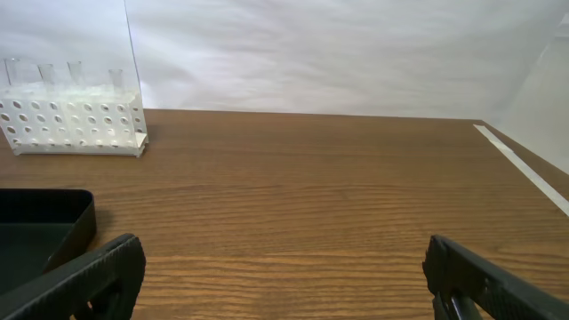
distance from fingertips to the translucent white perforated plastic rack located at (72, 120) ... 44cm
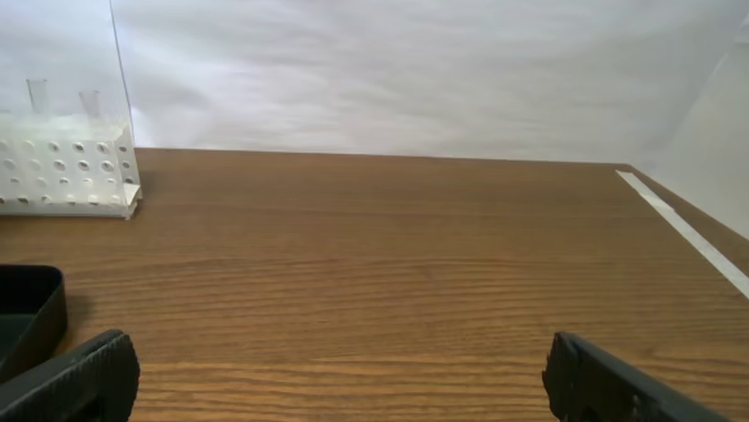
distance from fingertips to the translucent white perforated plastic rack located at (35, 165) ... 44cm
